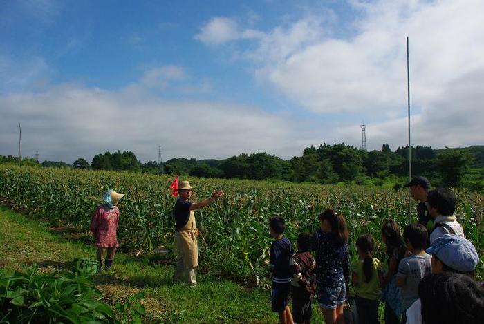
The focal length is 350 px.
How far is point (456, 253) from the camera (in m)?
2.459
